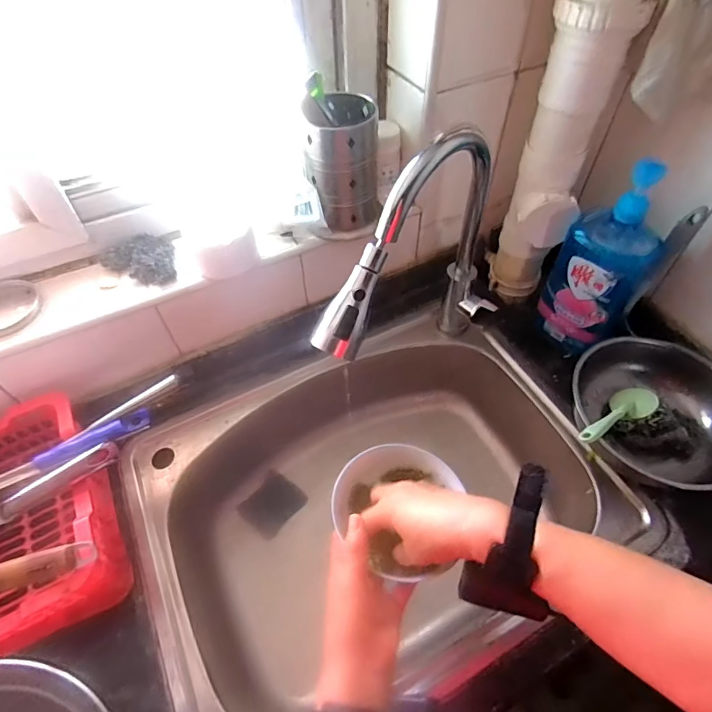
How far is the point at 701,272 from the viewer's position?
2.048 ft

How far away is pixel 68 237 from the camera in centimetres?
56.1

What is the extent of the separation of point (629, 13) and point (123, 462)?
797 mm

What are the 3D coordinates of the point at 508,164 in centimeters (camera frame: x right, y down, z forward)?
(23.2, -29.2, 67.1)

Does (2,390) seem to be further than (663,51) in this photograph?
Yes

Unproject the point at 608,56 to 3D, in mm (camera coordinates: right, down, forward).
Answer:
(275, -326, 475)

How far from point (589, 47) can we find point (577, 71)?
26 millimetres

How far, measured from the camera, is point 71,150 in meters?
0.53

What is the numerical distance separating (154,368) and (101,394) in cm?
7.6

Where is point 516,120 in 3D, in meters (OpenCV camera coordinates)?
(0.227, -0.332, 0.621)

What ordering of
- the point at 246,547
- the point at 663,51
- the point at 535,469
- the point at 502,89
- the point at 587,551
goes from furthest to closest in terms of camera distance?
the point at 246,547, the point at 502,89, the point at 663,51, the point at 535,469, the point at 587,551

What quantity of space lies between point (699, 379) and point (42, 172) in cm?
86.6

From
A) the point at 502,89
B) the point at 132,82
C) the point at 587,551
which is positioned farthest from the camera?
the point at 502,89

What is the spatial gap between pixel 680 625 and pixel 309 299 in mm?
555

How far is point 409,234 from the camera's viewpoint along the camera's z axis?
2.405 feet

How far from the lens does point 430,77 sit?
1.718 feet

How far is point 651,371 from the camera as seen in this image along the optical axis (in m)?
0.65

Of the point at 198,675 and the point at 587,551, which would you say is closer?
the point at 587,551

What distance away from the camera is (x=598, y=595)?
0.31 metres

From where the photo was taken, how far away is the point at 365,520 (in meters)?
0.41

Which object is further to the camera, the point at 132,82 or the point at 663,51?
the point at 132,82

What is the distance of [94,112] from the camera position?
53.4cm

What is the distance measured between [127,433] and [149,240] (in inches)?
9.37
